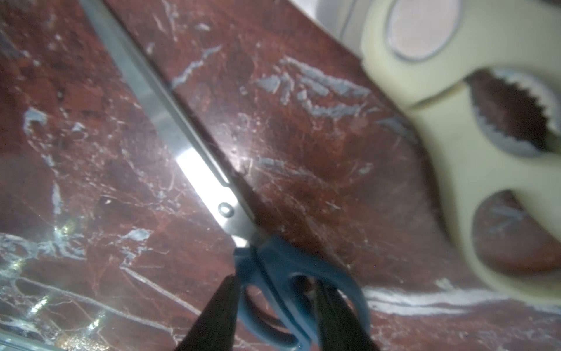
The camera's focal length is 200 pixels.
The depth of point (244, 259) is 0.091 metres.
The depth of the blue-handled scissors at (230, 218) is 0.085 metres.
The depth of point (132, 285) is 0.124 metres.
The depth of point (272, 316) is 0.113 metres.
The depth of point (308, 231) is 0.087 metres.
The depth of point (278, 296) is 0.095 metres.
